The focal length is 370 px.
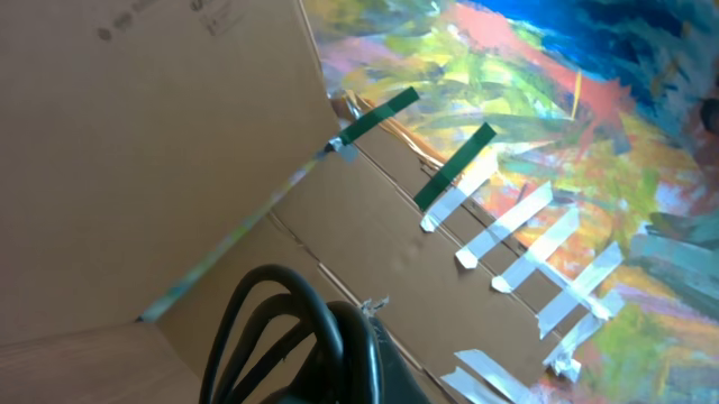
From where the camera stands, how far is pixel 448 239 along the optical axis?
38.82 inches

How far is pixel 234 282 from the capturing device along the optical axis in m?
1.001

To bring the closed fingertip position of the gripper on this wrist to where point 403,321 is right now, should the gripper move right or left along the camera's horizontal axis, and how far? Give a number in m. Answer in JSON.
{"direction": "right", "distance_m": 0.113}

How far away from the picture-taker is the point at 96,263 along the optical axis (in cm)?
63.9

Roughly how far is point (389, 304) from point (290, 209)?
378mm

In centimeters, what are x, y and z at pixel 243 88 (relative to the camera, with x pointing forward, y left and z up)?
(60.1, 19.4, 18.9)

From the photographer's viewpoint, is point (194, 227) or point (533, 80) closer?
point (194, 227)

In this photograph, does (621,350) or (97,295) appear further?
(621,350)

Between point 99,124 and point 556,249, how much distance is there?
3.327 ft

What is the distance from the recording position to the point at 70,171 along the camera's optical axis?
1.545ft

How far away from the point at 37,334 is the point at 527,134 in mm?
1214

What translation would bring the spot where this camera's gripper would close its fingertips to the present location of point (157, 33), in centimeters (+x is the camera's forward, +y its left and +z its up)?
(33.5, 24.0, 23.5)

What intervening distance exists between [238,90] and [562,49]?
981mm

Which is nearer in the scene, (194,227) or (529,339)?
(194,227)

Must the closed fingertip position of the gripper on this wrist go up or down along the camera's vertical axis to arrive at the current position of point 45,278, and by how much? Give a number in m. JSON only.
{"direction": "down", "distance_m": 0.088}

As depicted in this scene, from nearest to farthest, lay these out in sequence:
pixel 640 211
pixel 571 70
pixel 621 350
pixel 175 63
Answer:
pixel 175 63 < pixel 621 350 < pixel 640 211 < pixel 571 70

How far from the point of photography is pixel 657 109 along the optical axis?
1.028 metres

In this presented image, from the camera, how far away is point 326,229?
1014mm

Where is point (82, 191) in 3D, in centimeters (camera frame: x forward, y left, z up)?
(50.9, 39.1, 1.6)

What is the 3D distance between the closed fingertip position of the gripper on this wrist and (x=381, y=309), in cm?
89.6

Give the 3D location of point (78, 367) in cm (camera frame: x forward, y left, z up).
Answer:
(69.1, 54.0, -31.6)

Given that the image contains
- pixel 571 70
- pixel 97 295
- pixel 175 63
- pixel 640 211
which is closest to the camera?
pixel 175 63

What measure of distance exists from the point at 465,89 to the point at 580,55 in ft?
1.176

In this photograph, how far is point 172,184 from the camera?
0.644 meters

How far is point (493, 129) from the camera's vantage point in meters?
1.049

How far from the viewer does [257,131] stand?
0.724 meters

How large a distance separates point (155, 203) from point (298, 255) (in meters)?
0.431
